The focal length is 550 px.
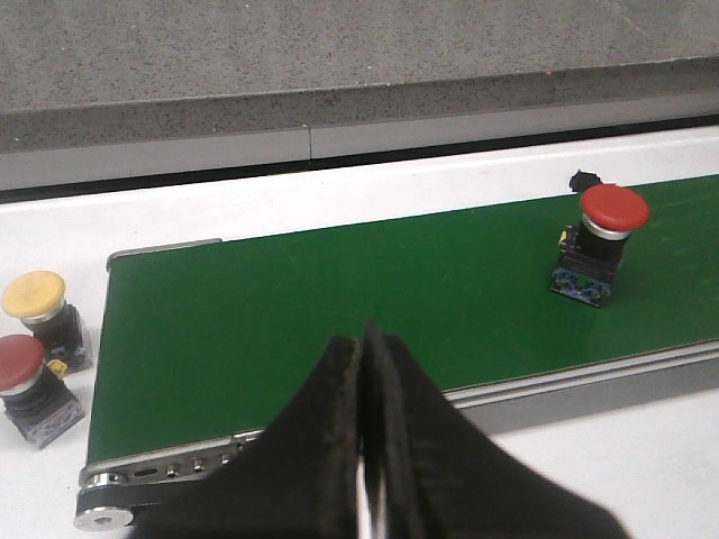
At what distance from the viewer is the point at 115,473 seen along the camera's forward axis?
28.7cm

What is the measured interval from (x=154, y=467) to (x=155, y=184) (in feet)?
1.094

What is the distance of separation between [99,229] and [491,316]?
0.355m

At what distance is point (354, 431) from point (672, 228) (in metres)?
0.411

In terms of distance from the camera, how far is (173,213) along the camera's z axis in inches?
20.35

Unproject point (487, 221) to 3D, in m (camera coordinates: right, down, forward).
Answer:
(0.096, -0.017, 0.419)

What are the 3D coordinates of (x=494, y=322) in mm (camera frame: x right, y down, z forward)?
(86, 50, 355)

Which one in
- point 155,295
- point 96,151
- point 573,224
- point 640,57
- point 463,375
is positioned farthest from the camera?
point 640,57

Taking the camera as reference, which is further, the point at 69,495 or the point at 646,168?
the point at 646,168

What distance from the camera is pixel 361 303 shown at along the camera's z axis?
1.195ft

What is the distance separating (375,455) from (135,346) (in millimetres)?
280

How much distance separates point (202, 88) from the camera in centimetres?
49.5

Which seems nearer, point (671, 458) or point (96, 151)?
point (671, 458)

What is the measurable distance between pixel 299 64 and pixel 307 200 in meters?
0.130

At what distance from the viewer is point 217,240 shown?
0.399m

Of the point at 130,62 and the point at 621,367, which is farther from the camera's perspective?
the point at 130,62

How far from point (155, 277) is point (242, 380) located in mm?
104

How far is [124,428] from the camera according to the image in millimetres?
300

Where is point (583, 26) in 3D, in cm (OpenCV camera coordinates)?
(24.2, -23.6, 60.2)

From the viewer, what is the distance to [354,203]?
1.756 feet

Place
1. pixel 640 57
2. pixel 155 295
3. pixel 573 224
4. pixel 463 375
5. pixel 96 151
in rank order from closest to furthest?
pixel 463 375
pixel 155 295
pixel 573 224
pixel 96 151
pixel 640 57

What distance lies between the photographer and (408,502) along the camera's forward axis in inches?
2.60

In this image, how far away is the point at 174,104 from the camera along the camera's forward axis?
484 millimetres
